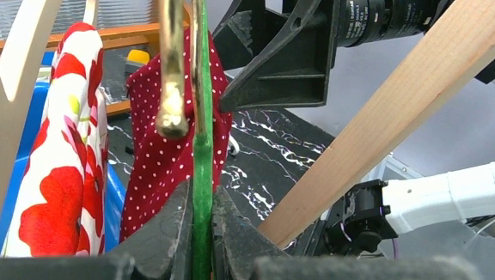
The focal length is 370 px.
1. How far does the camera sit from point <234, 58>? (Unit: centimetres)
33.9 centimetres
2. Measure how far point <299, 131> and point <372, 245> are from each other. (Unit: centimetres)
30.2 centimetres
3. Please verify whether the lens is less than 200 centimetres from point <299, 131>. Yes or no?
yes
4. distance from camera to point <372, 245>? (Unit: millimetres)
579 millimetres
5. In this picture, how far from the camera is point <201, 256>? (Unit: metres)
0.104 metres
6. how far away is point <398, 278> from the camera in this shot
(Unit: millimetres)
34 millimetres
